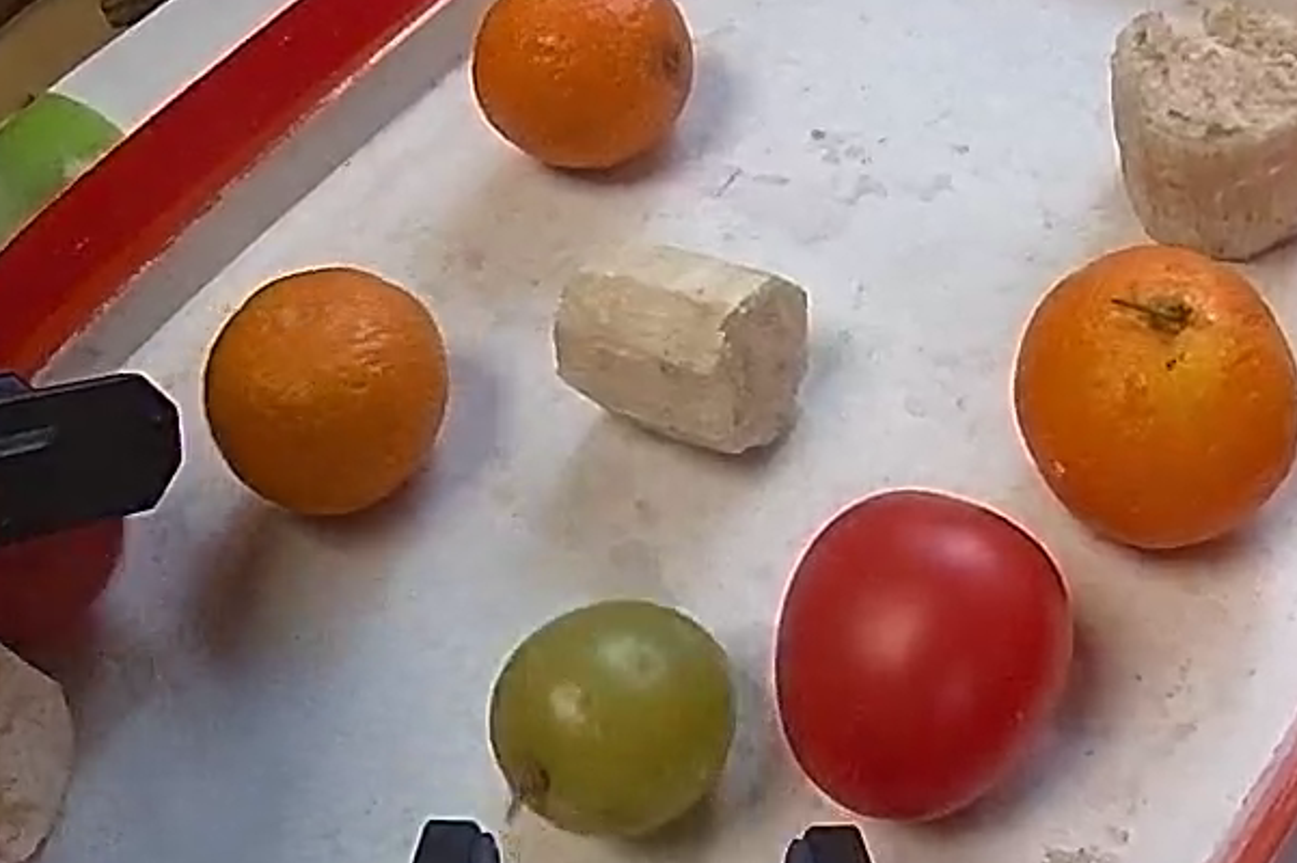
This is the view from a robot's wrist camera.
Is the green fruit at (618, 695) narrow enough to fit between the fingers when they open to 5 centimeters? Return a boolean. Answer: true
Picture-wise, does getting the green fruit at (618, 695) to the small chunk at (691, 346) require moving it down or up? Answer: up
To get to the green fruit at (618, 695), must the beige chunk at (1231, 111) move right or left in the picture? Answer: left
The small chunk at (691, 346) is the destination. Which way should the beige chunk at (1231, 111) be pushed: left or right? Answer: left
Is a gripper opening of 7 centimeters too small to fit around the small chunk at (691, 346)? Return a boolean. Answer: false
